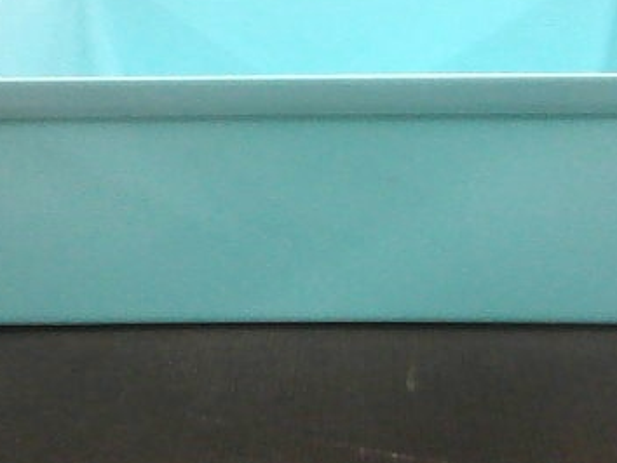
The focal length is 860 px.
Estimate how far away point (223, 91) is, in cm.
27.6
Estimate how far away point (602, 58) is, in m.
0.50
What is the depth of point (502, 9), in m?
0.50
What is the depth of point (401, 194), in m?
0.30
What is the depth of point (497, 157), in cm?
28.8
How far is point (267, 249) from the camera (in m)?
0.31
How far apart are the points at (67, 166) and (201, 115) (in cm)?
5.1
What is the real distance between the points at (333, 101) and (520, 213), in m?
0.08
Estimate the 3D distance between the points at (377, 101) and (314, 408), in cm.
10.3
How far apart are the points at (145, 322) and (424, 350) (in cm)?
10.4
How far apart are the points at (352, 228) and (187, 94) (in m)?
0.07
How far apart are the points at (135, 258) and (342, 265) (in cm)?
7.4
